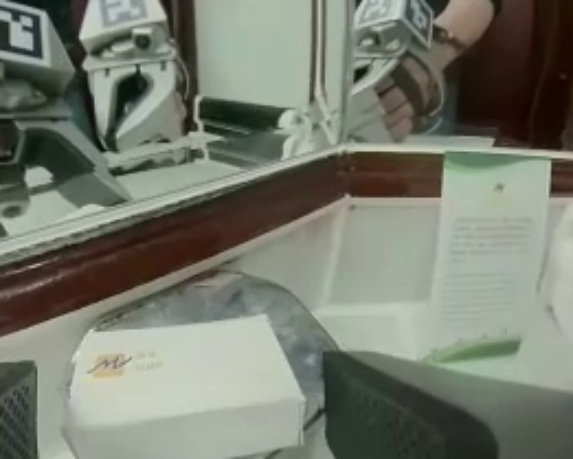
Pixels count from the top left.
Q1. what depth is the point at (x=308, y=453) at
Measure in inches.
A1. About 7.2 in.

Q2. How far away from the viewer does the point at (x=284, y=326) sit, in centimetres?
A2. About 15.9 cm.

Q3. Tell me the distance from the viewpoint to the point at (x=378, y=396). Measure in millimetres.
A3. About 73 mm.

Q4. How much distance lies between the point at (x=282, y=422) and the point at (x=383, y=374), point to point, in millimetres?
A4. About 44 mm.

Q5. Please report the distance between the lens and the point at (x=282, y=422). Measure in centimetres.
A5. About 10.3 cm.

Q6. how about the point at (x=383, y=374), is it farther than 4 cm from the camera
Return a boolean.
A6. True

